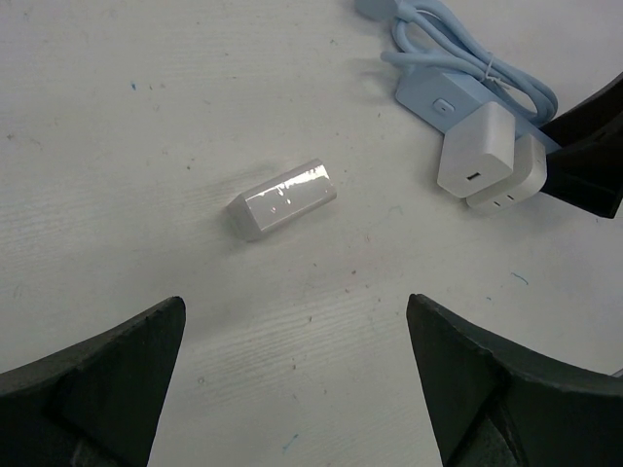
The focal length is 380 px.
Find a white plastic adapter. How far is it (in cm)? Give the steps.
Pixel: (479, 145)
Edges: (472, 194), (485, 104)
Size in pixels = √((485 − 472)² + (194 − 104)²) = 91 px
Physical size ≈ 7.1 cm
Depth = focal length × physical size ÷ size in pixels = 380 × 7.1 ÷ 91 = 29.6 cm
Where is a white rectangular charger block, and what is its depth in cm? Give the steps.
Pixel: (267, 206)
Edges: (271, 180), (291, 220)
Size in pixels = √((291 − 271)² + (220 − 180)²) = 45 px
Physical size ≈ 2.6 cm
Depth = focal length × physical size ÷ size in pixels = 380 × 2.6 ÷ 45 = 22.0 cm
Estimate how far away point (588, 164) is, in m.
0.278
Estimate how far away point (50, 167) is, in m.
0.228
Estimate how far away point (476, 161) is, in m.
0.283
